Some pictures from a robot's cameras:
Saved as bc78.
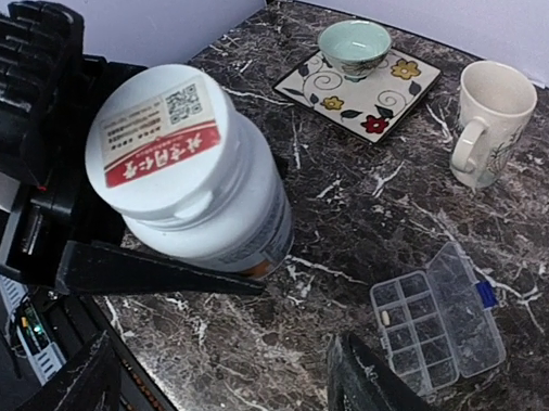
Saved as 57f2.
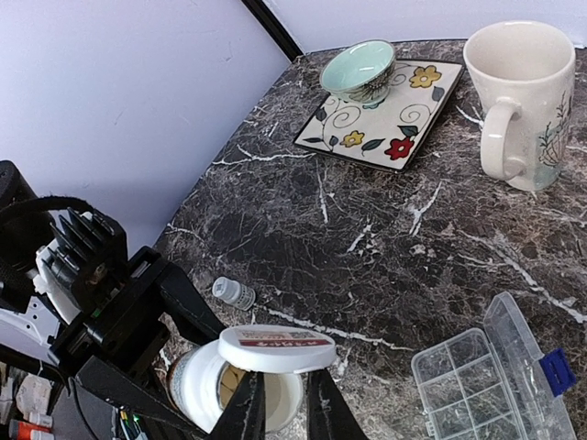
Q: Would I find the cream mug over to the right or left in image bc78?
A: right
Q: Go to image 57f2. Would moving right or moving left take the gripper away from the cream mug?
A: left
